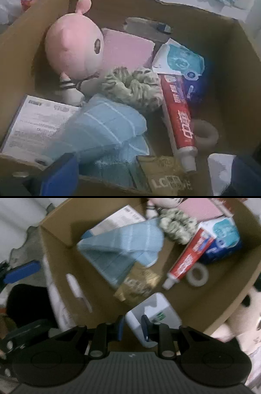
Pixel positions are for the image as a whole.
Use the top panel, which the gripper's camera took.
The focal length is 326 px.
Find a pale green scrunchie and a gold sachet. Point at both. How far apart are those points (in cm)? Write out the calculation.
Pale green scrunchie: at (133, 87), depth ~ 37.7 cm
Gold sachet: at (163, 176), depth ~ 30.2 cm
Difference across the image ~ 9.0 cm
Depth difference = 37.7 - 30.2 = 7.5 cm
Distance = sqrt(difference across the image**2 + depth difference**2) = sqrt(9.0**2 + 7.5**2) = 11.7 cm
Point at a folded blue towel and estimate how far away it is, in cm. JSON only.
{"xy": [105, 130], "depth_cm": 30.6}
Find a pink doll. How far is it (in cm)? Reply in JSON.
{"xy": [76, 52], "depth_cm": 38.4}
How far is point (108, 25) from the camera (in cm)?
52.3
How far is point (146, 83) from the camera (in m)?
0.396
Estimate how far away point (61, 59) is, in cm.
38.2
